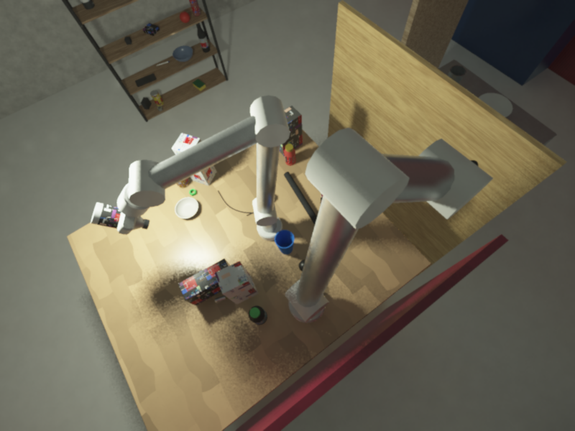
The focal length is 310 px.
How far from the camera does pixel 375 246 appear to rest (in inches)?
43.62

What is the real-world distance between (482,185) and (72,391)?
7.387ft

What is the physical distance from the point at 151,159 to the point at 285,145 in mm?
1585

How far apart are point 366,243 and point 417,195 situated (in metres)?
0.687

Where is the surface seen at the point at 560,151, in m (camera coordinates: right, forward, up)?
(1.941, 2.206, 0.453)

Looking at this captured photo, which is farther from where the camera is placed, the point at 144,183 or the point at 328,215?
the point at 144,183

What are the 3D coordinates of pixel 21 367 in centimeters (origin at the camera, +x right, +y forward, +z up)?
(-157.2, 183.5, -90.0)

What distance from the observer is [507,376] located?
1658 mm

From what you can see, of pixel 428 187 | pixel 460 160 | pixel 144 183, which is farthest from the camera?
pixel 144 183

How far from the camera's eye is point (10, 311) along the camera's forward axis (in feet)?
6.499

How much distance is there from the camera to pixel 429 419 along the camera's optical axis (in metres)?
1.600

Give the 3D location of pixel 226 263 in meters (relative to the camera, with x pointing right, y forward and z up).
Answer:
(-0.200, 1.010, -0.158)

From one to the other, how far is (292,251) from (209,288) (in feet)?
1.027

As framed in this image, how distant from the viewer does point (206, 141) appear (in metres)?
0.641

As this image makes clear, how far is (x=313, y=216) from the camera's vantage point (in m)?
1.145

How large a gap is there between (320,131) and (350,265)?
157.0 cm

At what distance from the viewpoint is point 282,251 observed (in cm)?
107.8

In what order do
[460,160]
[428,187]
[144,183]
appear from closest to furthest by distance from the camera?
[428,187]
[460,160]
[144,183]

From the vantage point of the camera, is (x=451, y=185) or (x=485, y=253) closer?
(x=451, y=185)

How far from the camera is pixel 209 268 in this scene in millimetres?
1008

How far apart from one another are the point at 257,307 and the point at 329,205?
0.616 m

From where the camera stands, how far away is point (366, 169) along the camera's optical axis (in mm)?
370
